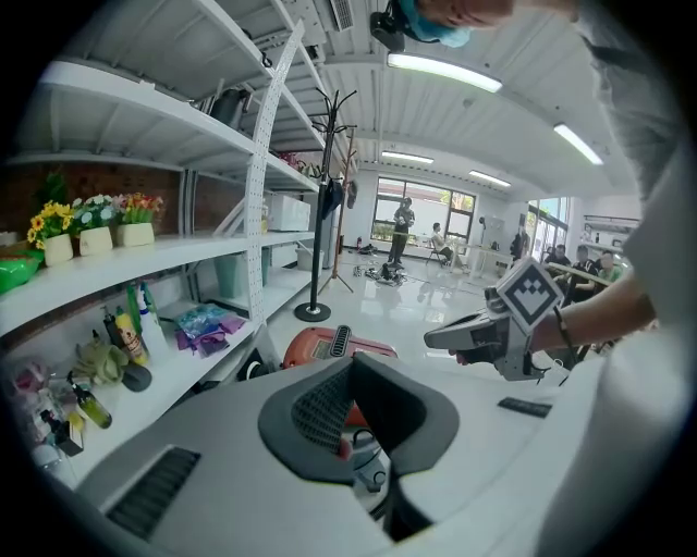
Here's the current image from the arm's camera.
> Report the depth value at the point located at (x=317, y=346). (in feet)
1.1 feet.
> Can you tell how far the spot at pixel (x=408, y=172) is from the camera in feet?
14.0 feet.
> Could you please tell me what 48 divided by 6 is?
48 divided by 6 is 8.
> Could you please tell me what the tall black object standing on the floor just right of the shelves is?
It is a coat rack with a round base.
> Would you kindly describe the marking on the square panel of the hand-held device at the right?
A black-and-white, blocky square marker pattern
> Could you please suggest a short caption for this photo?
Fisheye view of a bright room with stocked shelves
